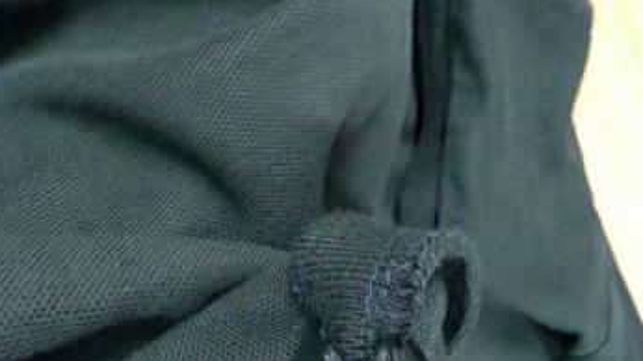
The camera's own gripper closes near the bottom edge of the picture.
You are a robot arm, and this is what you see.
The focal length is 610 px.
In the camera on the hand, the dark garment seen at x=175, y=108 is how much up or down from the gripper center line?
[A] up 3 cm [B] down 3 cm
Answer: A
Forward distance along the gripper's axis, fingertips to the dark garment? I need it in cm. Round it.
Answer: 2 cm.
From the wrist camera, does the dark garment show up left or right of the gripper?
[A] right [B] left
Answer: B
